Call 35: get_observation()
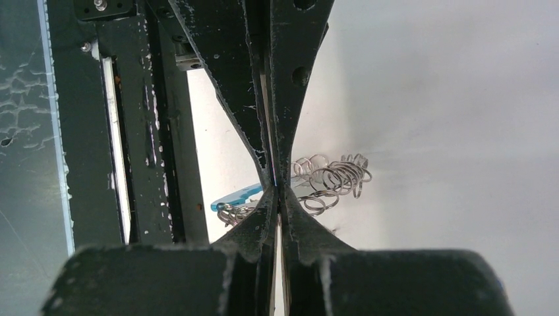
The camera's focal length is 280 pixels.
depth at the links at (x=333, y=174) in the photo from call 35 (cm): 32.6
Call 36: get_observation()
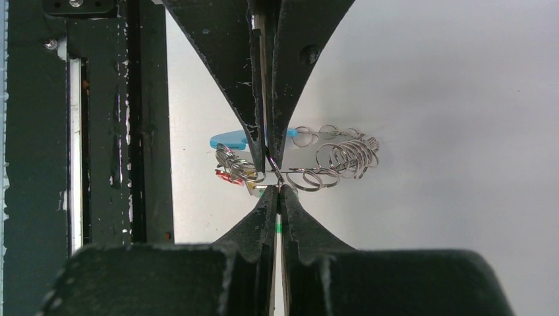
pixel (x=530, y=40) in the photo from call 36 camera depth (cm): 34.6
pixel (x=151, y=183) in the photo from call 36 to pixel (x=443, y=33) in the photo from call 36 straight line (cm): 38.0
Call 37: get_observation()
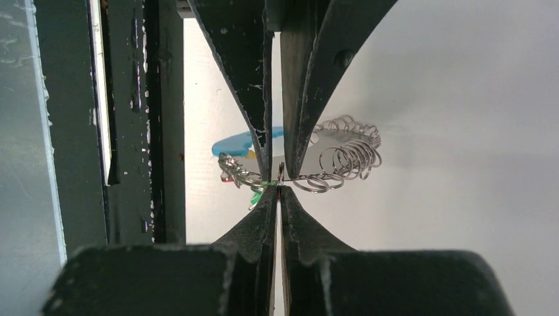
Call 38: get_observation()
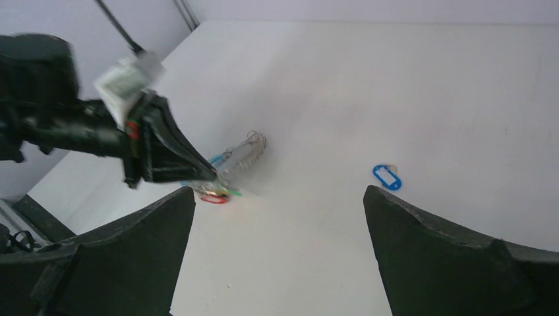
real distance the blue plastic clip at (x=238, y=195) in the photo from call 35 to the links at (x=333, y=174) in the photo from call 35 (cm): 11.0
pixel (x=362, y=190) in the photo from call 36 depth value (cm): 31.2
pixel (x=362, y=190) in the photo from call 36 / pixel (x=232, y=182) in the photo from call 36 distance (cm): 14.2
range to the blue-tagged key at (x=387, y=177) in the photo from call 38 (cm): 41.1
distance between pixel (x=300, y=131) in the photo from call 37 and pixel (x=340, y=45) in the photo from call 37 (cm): 4.3
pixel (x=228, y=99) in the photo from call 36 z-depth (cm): 10.7
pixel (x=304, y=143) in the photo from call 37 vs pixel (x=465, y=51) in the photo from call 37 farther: pixel (x=465, y=51) in the photo from call 37
